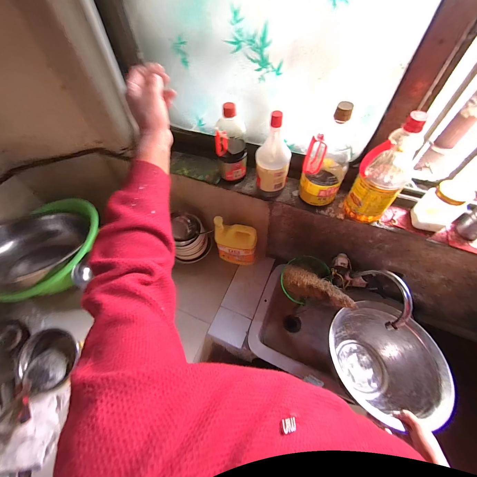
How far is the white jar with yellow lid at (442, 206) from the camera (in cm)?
52.9
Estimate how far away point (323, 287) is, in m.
0.622
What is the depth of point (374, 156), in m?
0.450
